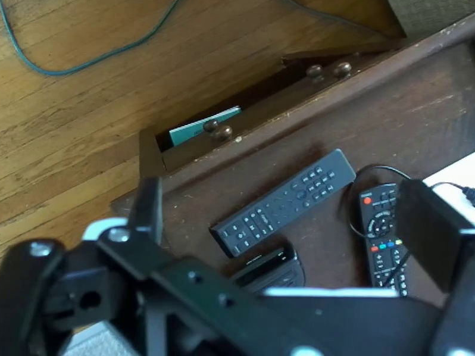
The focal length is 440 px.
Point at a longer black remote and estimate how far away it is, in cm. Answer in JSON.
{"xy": [384, 231], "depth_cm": 53.2}
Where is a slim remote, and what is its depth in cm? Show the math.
Position in the image: (286, 202)
Edge pixels: (220, 245), (348, 163)
Apparent span = √((348 - 220)² + (245 - 163)²) = 152 px
Actual span ≈ 17.9 cm
Depth = focal length × actual span / apparent span = 440 × 17.9 / 152 = 51.8 cm
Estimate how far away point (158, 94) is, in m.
1.16
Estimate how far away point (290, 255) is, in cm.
51.5
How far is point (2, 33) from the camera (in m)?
1.09
